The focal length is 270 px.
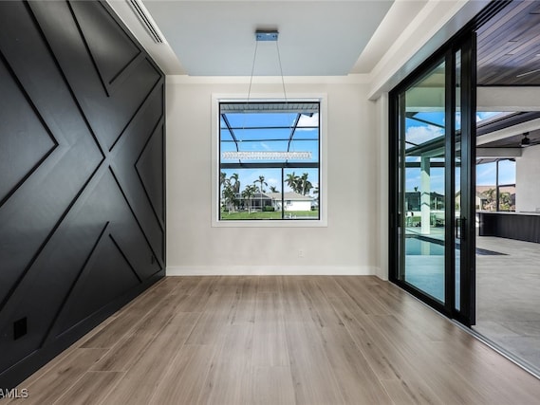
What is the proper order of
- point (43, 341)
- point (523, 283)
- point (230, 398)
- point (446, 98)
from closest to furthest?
point (230, 398)
point (43, 341)
point (446, 98)
point (523, 283)

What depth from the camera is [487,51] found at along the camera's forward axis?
12.6 ft

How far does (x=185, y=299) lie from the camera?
346 centimetres

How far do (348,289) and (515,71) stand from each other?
4.48 m

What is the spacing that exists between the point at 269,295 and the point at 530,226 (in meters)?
9.36

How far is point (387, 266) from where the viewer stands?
4.37 m

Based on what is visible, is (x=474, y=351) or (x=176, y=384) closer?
(x=176, y=384)

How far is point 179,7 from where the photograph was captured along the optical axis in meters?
2.81

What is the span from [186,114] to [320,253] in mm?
3306

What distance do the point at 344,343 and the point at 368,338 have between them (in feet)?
0.88

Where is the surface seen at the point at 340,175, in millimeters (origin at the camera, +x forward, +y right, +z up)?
(4641, 1201, 456)

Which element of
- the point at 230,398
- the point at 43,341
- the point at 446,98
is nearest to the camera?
the point at 230,398

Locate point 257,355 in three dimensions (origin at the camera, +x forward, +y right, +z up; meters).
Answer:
(2.16, -0.10, -1.22)

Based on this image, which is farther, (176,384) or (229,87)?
(229,87)

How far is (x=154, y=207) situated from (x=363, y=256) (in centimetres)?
351

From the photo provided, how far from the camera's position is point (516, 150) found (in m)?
9.88

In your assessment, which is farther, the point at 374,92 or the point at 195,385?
the point at 374,92

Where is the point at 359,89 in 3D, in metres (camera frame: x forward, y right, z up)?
(4.65, 1.53, 1.94)

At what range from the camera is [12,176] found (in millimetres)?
1744

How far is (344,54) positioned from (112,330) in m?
4.35

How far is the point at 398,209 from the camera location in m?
4.21

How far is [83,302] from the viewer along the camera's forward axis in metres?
2.47

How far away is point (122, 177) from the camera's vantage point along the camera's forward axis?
10.5 feet
